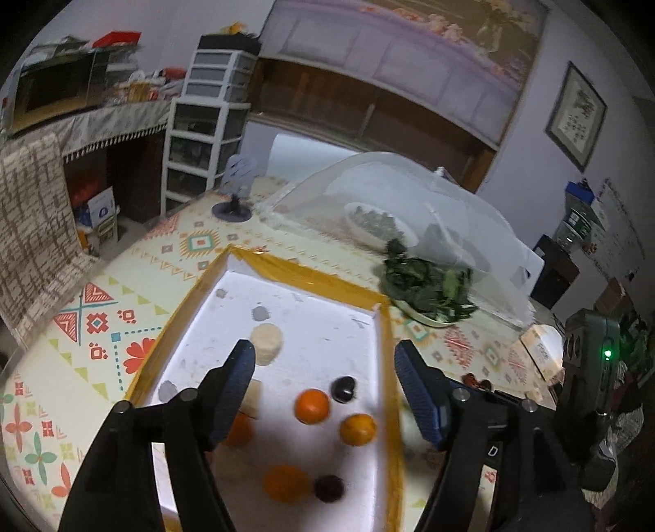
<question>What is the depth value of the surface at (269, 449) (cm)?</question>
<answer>That's 18.0 cm.</answer>
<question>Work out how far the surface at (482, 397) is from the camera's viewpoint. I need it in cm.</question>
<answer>Looks like 16.4 cm.</answer>
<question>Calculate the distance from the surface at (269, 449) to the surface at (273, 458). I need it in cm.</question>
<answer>Roughly 0.8 cm in a straight line.</answer>
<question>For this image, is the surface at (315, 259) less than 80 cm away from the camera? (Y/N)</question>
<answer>Y</answer>
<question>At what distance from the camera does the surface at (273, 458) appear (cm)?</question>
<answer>The camera is 17.5 cm from the surface at (273, 458).</answer>
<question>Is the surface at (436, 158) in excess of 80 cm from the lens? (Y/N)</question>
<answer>Y</answer>
